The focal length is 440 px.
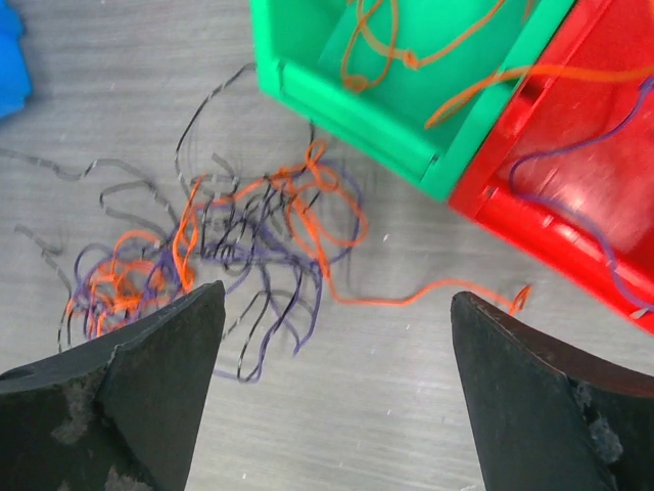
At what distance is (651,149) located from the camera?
21.7 centimetres

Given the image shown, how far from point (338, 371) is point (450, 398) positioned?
0.237 feet

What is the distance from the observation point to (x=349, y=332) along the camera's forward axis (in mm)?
283

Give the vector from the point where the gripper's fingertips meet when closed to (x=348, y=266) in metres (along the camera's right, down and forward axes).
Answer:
(0.011, -0.004, 0.128)

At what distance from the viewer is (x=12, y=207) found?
35.5 centimetres

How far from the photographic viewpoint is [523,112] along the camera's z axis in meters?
0.164

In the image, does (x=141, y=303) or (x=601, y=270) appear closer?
(x=601, y=270)

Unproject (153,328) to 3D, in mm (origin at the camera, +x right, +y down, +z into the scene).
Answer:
(-39, 19, 102)

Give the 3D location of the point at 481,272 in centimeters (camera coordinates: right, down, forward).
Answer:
(9.0, 1.6, 25.3)

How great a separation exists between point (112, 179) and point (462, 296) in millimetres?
278

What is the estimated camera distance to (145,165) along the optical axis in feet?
1.025

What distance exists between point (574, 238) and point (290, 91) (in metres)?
0.158

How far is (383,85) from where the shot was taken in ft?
0.833

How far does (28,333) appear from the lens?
1.208 feet

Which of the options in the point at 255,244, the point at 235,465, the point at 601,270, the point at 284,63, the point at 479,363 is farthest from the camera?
the point at 235,465

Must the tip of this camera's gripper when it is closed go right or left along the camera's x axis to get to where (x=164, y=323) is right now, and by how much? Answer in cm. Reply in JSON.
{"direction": "left", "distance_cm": 4.2}

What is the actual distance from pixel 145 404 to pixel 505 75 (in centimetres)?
15.9

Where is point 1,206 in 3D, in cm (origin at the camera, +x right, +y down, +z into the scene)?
(-25.8, -3.1, 35.8)

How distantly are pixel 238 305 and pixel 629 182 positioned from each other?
0.245 m

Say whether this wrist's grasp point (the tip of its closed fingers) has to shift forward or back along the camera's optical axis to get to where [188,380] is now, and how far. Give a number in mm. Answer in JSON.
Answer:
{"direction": "back", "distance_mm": 33}

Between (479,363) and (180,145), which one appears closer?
(479,363)

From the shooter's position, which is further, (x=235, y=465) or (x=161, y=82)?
(x=235, y=465)

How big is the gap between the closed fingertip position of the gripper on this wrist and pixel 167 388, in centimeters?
6.3

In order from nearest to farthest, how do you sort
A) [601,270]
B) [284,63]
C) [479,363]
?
[479,363]
[601,270]
[284,63]

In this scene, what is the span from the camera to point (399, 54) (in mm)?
249

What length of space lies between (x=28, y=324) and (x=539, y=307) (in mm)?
385

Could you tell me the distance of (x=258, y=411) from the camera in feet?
1.022
